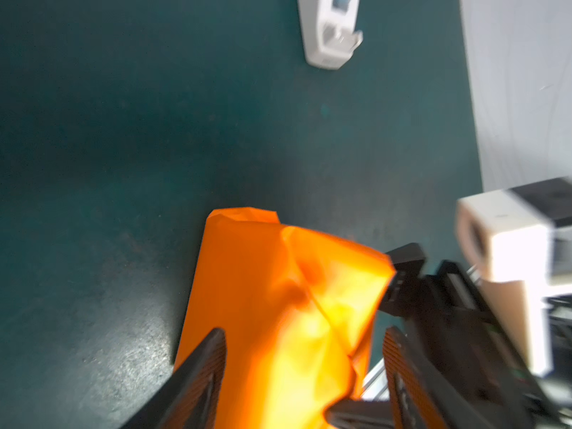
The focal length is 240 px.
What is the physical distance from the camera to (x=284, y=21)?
0.244m

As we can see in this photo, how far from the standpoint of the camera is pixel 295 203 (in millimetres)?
261

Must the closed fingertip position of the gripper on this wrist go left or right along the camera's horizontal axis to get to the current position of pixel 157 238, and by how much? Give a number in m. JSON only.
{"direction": "left", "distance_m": 0.110}

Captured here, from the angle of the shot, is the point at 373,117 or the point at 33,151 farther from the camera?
the point at 373,117

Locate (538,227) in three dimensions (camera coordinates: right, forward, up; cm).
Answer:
(10.4, 9.1, -0.5)

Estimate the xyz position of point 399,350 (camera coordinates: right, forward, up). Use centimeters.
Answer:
(3.9, 8.0, -4.3)

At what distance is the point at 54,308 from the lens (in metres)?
0.176

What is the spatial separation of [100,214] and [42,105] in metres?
0.072

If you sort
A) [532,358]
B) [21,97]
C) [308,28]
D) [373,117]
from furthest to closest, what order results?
[373,117], [308,28], [21,97], [532,358]

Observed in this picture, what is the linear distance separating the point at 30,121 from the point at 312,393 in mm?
228

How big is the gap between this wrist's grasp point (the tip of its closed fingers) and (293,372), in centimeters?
2.8

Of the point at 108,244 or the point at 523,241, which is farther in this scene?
the point at 108,244

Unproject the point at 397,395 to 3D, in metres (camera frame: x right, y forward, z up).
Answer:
(0.040, 0.083, -0.060)

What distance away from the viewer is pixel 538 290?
10.1cm

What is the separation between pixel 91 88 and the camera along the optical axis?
0.583 feet

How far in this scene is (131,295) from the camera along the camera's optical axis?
0.196 m

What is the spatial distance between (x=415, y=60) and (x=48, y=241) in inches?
18.43

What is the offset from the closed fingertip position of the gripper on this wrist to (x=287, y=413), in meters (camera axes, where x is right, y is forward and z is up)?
(-0.007, 0.019, -0.039)

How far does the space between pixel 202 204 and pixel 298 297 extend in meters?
0.136

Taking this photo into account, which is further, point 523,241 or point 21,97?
point 21,97

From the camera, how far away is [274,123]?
244 mm

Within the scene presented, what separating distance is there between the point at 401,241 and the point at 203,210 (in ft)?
0.934

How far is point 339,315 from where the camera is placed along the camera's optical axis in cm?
12.0

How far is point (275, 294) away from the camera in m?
0.117

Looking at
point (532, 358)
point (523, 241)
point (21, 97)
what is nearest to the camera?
point (523, 241)

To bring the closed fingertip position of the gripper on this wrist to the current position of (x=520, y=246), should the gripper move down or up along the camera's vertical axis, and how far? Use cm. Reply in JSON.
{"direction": "up", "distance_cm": 3.5}

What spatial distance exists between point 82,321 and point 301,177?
21.0cm
